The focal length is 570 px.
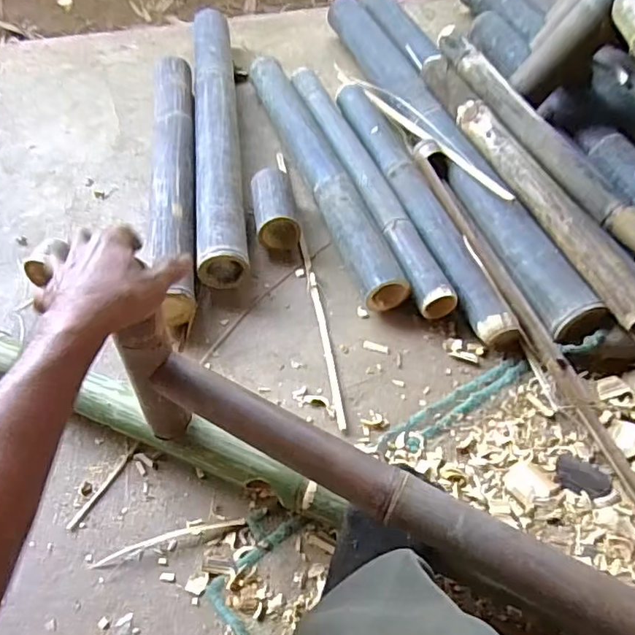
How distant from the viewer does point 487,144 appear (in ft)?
3.282

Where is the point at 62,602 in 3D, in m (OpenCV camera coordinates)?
(-0.305, 0.341, 0.629)

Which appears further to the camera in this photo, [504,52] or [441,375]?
[504,52]

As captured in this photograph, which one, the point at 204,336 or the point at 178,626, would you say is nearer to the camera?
the point at 178,626

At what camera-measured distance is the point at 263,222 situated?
0.937 meters

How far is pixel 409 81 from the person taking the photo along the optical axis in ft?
3.746

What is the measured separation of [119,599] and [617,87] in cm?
123.1

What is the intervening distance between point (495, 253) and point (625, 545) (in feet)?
1.503

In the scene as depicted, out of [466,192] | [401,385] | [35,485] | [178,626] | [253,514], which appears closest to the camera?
[35,485]

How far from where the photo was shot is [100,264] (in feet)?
1.409

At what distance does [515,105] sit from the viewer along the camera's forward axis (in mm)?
1017

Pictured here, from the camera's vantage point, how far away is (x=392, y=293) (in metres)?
0.896

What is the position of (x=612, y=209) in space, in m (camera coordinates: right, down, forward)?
(0.439, -0.158, 0.899)

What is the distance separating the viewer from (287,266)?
38.13 inches

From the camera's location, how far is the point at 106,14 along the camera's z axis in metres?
1.844

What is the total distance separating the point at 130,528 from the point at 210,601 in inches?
5.52

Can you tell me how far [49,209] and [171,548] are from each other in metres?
0.668

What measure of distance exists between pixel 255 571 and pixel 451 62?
3.074 ft

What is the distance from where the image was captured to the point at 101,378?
2.409 ft

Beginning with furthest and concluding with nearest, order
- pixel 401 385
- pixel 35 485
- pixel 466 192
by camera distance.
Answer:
pixel 466 192
pixel 401 385
pixel 35 485

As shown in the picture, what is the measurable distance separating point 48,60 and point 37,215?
517 mm

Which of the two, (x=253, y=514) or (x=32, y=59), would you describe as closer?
(x=253, y=514)

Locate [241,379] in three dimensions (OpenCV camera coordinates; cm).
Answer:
(-11.4, 9.2, 82.9)
